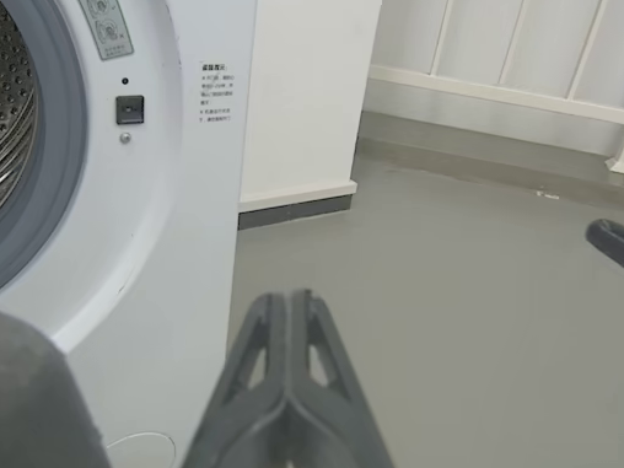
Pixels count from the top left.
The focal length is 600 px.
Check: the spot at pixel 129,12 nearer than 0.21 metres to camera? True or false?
False

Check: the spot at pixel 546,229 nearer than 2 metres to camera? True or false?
True

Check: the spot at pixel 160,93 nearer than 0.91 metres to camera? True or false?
True

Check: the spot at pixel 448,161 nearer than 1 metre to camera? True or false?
False

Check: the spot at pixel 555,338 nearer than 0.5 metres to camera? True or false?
False

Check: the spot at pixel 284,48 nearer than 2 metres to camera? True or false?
True

